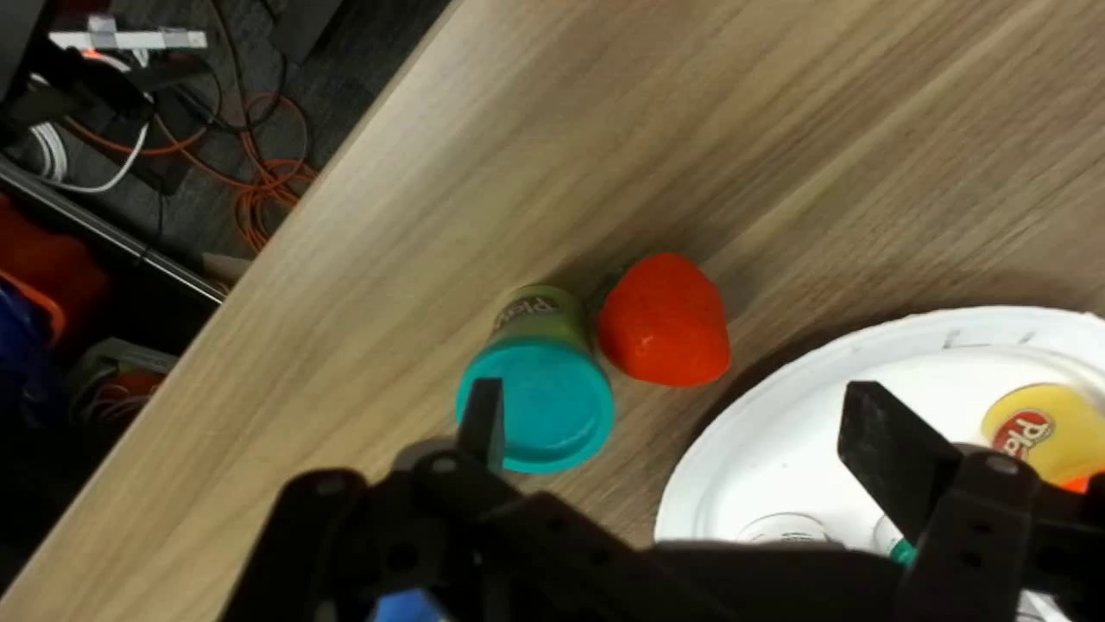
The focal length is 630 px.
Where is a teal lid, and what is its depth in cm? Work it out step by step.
Pixel: (558, 398)
Endpoints: (484, 349), (591, 455)
Size in pixels = √((591 − 484)² + (455 − 349)²) = 151 px
Physical size ≈ 5.0 cm
Depth = focal length × physical size ÷ size in pixels = 630 × 5.0 ÷ 151 = 20.9 cm
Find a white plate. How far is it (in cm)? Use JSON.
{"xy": [950, 359], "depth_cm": 24.7}
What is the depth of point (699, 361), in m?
0.202
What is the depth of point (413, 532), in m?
0.111
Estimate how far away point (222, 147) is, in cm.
129.5
